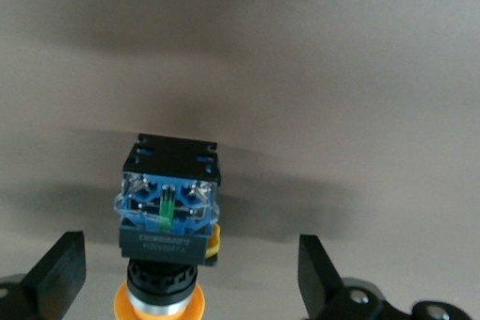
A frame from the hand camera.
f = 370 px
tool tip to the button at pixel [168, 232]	4cm
